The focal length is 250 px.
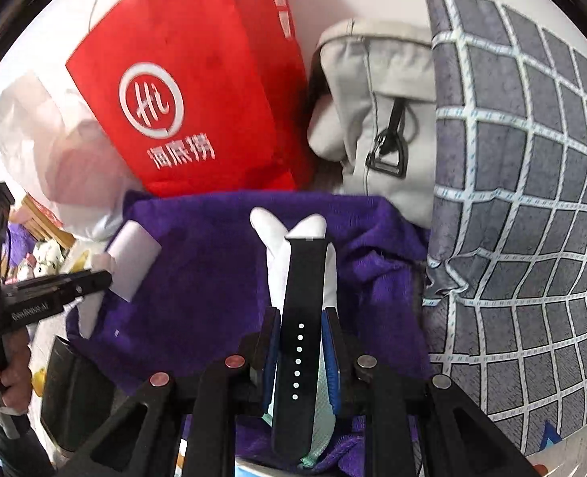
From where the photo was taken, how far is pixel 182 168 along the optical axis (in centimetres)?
24.4

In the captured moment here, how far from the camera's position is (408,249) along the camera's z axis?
163 mm

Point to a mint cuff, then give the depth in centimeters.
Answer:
(272, 235), 17.9 centimeters

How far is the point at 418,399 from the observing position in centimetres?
5.8

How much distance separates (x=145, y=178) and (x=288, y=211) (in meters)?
0.208

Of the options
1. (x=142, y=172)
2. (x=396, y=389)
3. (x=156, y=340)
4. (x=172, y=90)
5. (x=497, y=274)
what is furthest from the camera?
(x=142, y=172)

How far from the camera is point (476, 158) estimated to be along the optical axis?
0.091 metres

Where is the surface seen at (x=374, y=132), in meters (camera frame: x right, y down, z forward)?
(0.063, -0.084, 0.173)

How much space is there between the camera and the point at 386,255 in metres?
0.159

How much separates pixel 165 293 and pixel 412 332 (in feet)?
0.746

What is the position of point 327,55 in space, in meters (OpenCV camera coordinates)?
(0.024, -0.136, 0.145)

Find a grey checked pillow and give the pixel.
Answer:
(519, 204)

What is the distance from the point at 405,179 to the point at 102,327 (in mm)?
354

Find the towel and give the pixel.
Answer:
(199,267)

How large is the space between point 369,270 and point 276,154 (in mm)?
127

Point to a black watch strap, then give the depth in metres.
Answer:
(298,340), 0.110 metres

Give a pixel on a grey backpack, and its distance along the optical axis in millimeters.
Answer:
(380, 111), 160 millimeters

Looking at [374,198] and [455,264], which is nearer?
[455,264]

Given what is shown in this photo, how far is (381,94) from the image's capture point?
14.9 cm

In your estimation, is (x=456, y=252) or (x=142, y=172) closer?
(x=456, y=252)

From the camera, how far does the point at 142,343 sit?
0.196 m

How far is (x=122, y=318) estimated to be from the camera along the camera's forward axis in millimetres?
220
